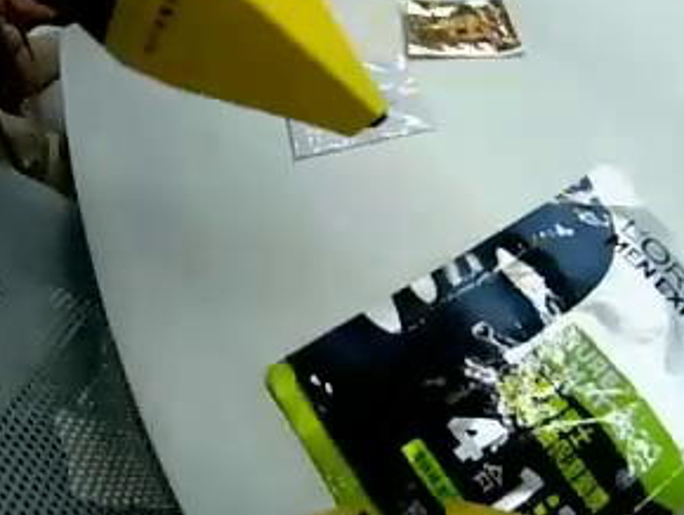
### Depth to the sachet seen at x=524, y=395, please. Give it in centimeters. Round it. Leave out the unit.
14

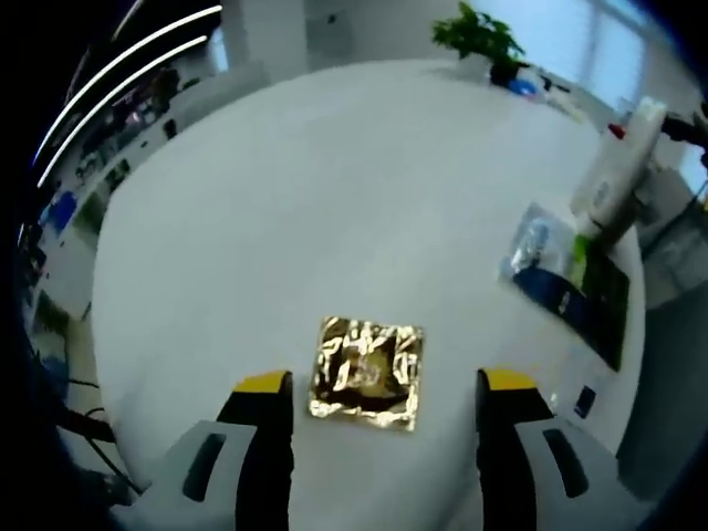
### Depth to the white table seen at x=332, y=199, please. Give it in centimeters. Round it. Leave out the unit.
21

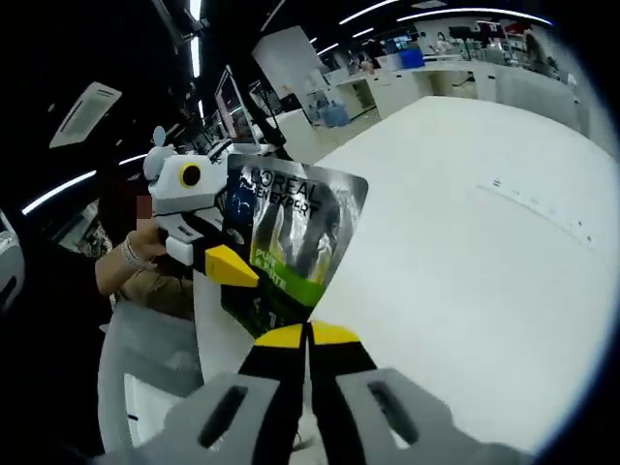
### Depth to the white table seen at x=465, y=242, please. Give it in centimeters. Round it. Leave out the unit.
21

